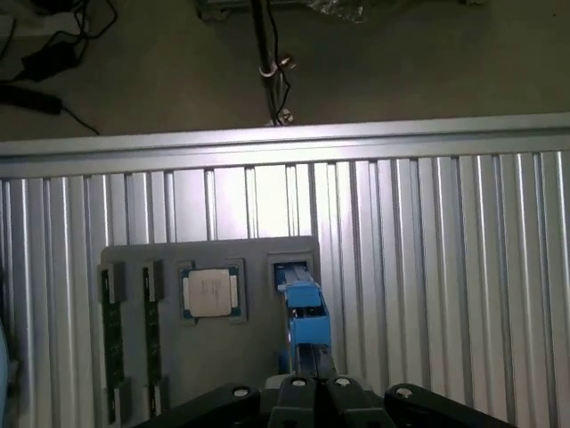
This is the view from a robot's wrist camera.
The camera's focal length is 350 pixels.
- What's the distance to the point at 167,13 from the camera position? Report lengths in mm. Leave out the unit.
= 1187
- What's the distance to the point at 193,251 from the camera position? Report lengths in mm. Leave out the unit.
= 327
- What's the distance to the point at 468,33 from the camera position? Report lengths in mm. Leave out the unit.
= 1162
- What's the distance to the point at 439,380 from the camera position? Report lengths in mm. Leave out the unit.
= 330
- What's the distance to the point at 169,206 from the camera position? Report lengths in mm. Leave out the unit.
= 339
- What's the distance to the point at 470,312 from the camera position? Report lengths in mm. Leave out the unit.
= 332
